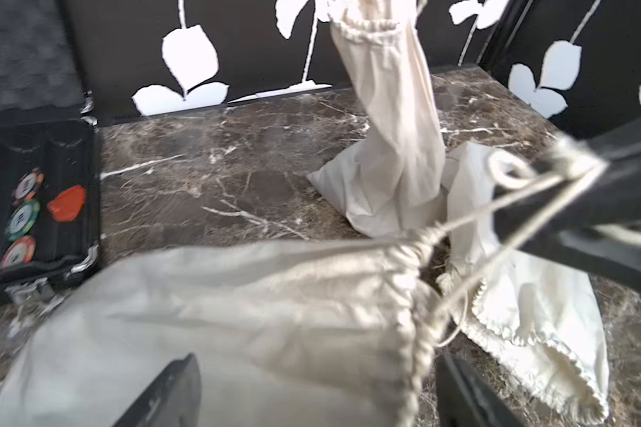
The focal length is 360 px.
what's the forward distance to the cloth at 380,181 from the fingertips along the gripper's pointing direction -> approximately 254 millimeters
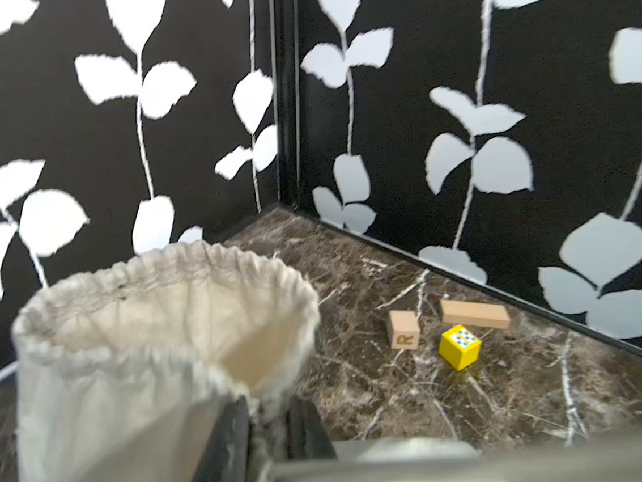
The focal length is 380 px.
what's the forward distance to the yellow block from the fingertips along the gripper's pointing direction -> approximately 243 millimeters
